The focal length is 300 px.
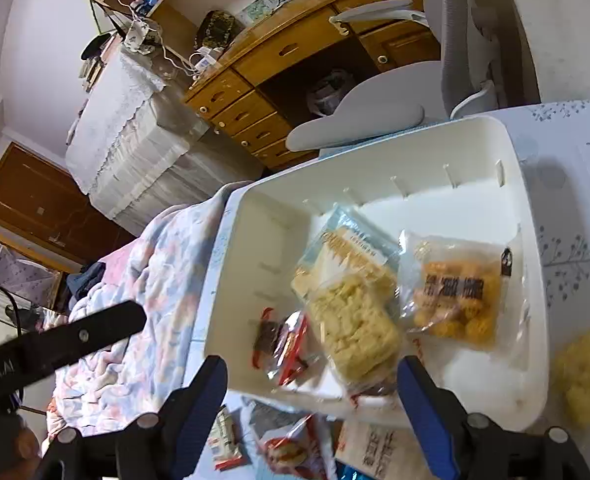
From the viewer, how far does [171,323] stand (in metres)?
0.741

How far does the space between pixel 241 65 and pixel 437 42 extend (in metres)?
0.750

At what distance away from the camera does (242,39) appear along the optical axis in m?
1.189

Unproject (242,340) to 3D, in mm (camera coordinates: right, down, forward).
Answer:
(-64, 117, 341)

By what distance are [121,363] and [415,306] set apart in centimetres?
112.4

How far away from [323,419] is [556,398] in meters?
0.204

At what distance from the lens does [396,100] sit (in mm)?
701

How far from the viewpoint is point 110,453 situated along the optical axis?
5.8 centimetres

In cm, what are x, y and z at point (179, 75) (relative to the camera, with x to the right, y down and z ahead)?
(-60.5, -87.3, 133.3)

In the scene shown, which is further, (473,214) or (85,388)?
(85,388)

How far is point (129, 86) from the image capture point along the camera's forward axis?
4.144 feet

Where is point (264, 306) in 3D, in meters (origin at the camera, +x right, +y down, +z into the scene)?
(-0.039, 0.084, 0.377)

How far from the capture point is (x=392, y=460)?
184 mm

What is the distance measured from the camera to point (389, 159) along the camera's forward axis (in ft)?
0.952

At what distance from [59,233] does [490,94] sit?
12.256ft

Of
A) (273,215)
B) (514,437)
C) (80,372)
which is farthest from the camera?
(80,372)

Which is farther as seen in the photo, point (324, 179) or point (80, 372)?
point (80, 372)

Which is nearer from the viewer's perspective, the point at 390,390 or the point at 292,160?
the point at 390,390

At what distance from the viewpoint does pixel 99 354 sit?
3.159 feet

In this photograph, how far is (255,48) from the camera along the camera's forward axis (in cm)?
99.9

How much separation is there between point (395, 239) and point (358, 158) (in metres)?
0.095

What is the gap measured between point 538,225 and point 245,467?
433mm

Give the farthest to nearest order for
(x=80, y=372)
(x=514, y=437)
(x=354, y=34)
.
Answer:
(x=80, y=372) → (x=354, y=34) → (x=514, y=437)
